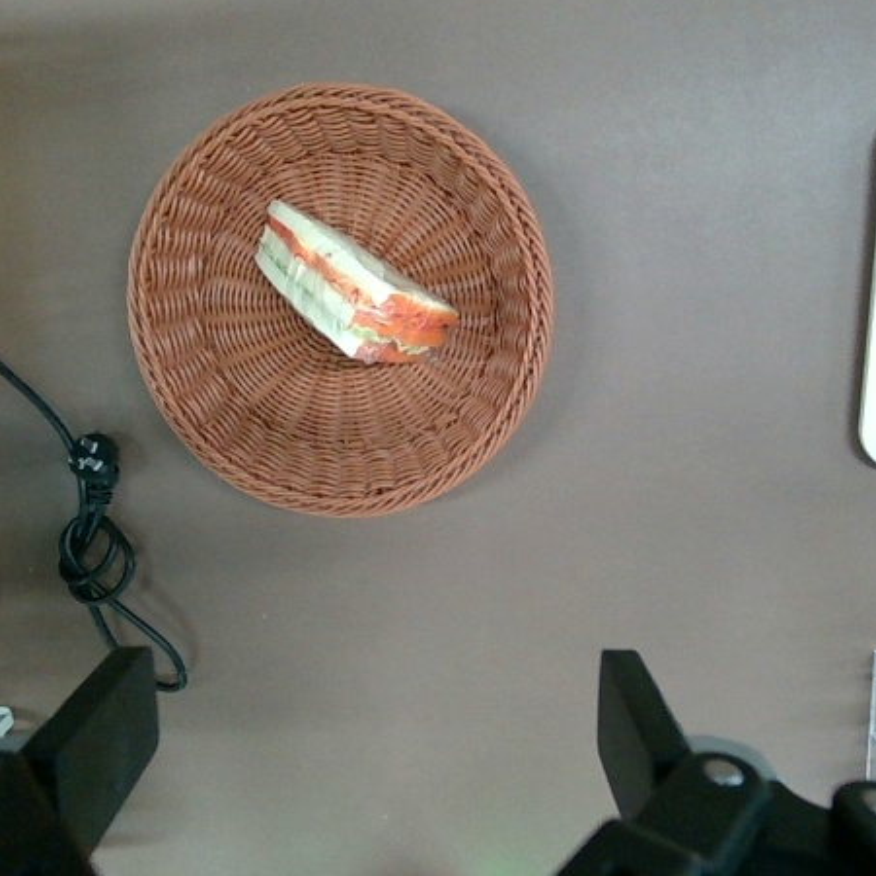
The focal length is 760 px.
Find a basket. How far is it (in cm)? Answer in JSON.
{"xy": [199, 368], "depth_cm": 56.0}
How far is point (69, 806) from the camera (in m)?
0.11
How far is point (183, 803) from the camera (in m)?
0.66
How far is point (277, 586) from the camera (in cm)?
61.8
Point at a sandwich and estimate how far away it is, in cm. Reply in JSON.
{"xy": [353, 287], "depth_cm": 45.2}
